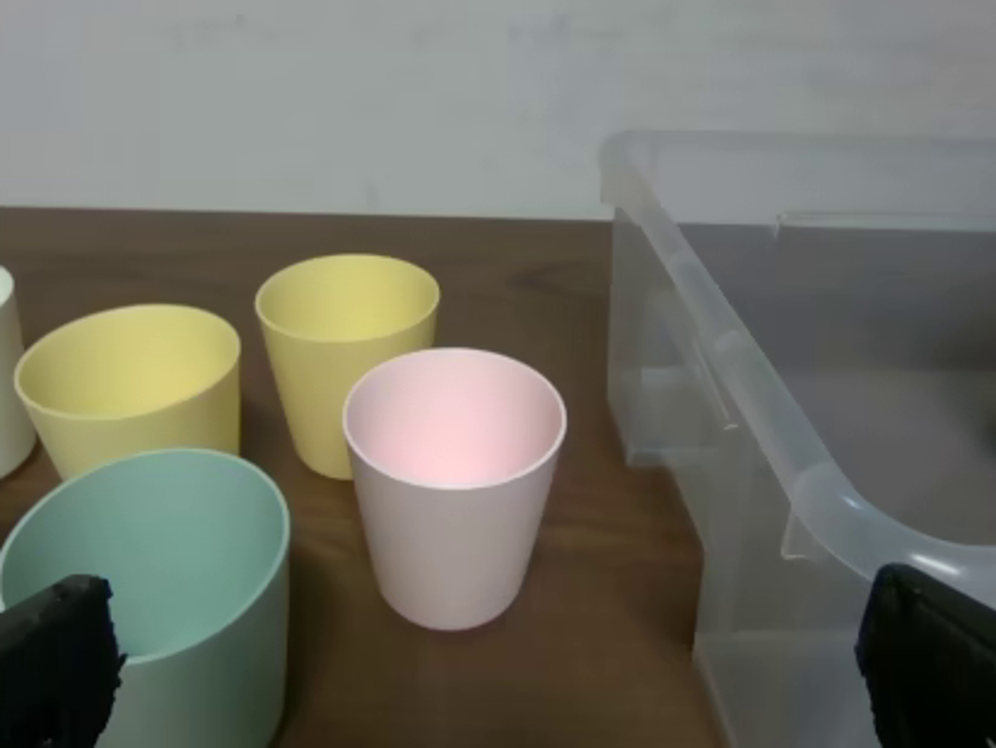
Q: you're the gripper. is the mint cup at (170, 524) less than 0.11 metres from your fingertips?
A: No.
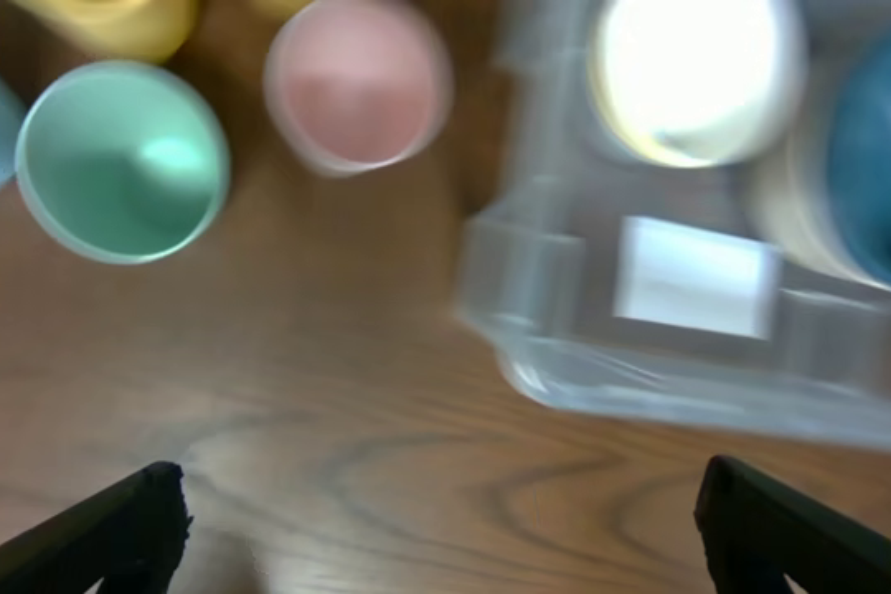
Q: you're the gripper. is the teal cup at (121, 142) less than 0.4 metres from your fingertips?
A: Yes.
